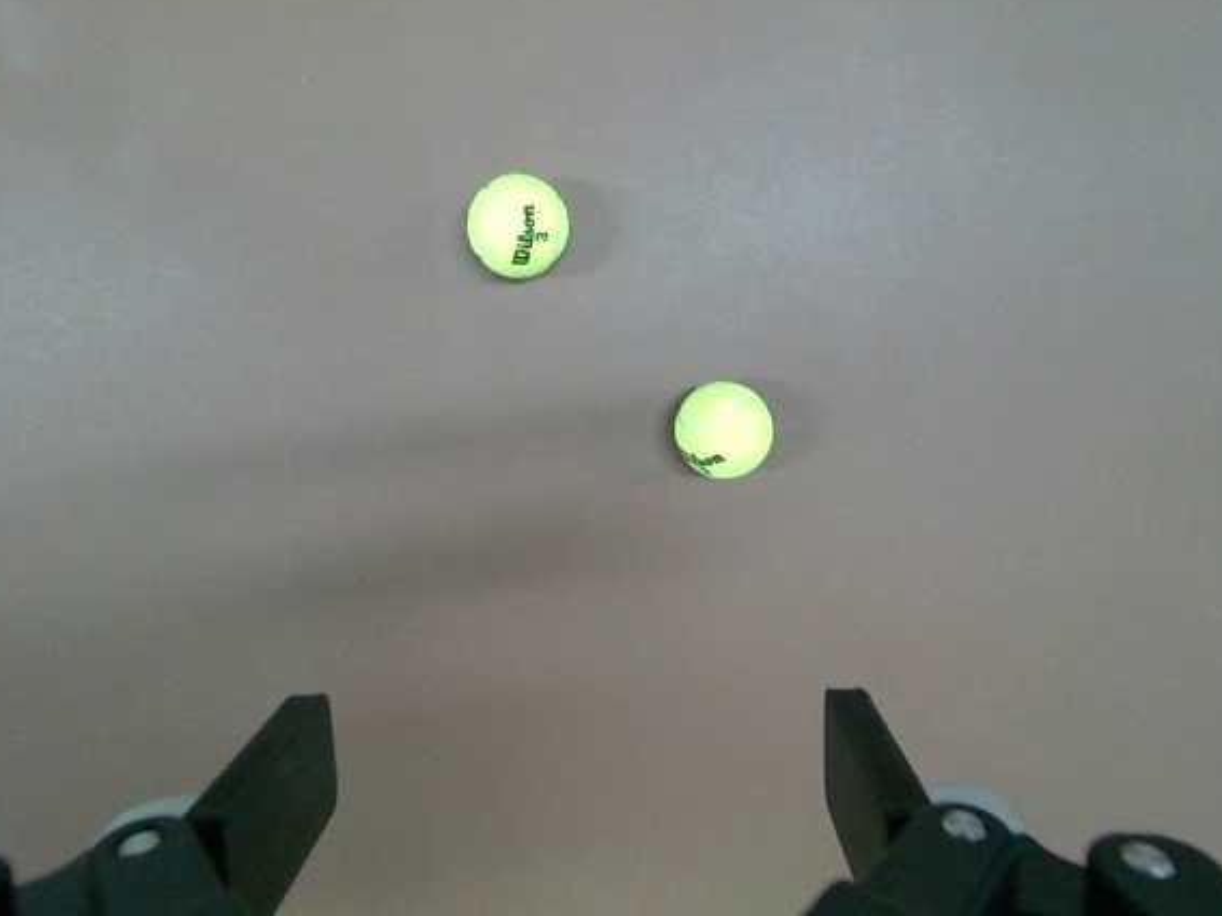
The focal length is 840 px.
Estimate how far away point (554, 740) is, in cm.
64.9
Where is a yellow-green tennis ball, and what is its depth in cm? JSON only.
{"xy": [516, 216], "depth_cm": 54.2}
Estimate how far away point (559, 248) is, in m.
0.57
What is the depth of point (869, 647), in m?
0.64
